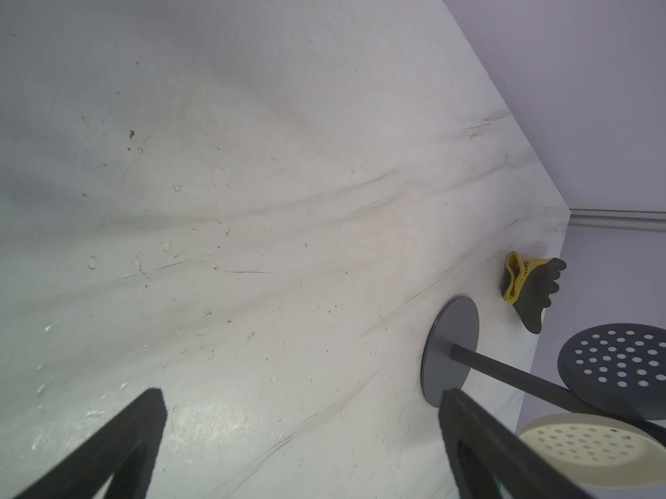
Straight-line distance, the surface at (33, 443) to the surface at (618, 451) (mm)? ~427 millimetres
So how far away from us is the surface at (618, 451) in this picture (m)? ~0.274 metres
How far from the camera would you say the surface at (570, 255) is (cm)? ~73.0 centimetres
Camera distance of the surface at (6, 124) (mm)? ~100 millimetres
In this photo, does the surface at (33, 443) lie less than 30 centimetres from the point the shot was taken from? yes
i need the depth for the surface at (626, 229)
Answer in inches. ~26.5 inches
